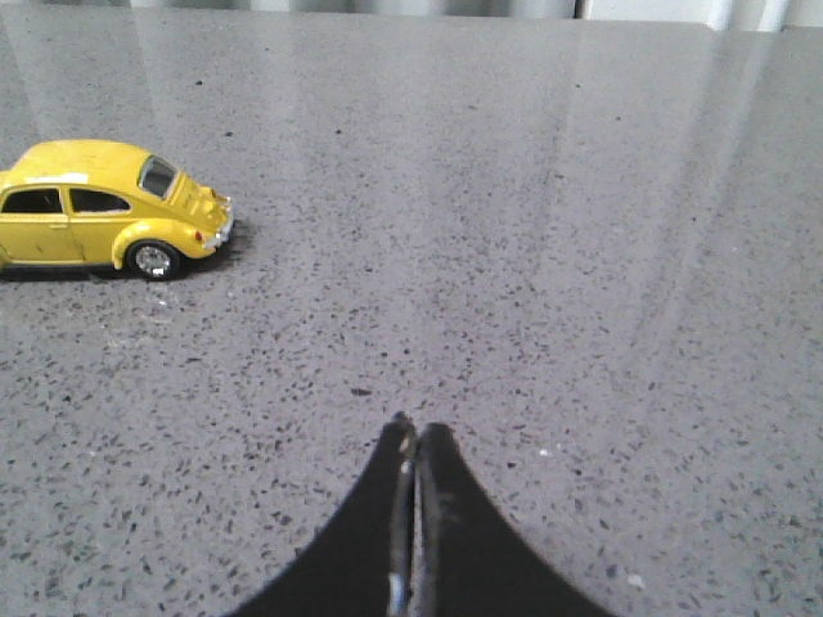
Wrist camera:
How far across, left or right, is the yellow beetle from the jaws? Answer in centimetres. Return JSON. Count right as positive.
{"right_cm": -11.5}
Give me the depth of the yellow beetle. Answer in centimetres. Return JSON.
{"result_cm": 22.4}
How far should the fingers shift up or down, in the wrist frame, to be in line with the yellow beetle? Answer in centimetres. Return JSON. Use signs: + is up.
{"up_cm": 2.3}
